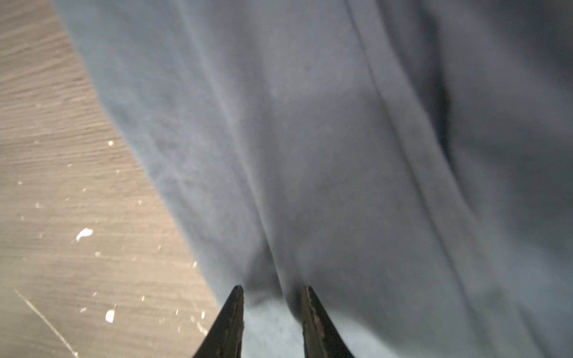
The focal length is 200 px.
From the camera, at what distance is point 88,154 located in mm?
111

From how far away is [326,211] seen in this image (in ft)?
0.278

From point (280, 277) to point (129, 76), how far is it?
11.2 centimetres

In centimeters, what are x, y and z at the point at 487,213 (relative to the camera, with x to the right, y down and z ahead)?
(7.4, 1.1, 7.0)

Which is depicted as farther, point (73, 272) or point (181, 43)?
point (73, 272)

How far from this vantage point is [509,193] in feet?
0.220

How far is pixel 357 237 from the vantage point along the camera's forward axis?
0.274ft

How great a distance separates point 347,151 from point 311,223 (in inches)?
1.26

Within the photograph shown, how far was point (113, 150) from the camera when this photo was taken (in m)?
0.107

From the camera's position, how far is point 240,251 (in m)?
0.100

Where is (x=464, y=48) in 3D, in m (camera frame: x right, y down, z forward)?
(0.060, -0.039, 0.063)

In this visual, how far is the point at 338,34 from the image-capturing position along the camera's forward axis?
70 mm

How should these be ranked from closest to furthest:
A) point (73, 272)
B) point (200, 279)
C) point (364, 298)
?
point (364, 298) < point (200, 279) < point (73, 272)

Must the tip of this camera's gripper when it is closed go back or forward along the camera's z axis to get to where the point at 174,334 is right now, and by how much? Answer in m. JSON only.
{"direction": "forward", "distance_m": 0.037}

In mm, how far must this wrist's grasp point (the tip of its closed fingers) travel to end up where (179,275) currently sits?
59

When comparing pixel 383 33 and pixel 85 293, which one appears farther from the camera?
pixel 85 293

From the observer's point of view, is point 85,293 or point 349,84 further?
point 85,293

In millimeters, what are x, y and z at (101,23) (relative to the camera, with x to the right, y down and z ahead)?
(-77, -66, 89)

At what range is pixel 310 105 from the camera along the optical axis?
7.8 centimetres

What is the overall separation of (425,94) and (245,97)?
0.065m

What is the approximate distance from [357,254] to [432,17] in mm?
82

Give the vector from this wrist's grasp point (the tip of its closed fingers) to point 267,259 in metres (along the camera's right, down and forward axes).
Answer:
(-0.002, -0.014, 0.003)

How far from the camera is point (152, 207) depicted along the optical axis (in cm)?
11.0

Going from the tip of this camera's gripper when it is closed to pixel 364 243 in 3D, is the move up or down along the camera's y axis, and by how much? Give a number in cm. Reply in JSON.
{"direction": "up", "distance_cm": 2.6}

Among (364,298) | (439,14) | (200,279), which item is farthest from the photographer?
(200,279)

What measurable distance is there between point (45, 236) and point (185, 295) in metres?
0.109
